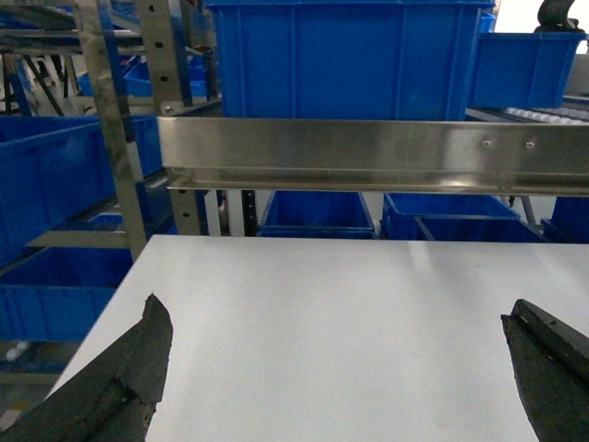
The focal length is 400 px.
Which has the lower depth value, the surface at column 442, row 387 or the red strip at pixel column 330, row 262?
I can't spot any red strip.
Nearer to camera: the surface at column 259, row 374, or the surface at column 277, row 94?
The surface at column 259, row 374
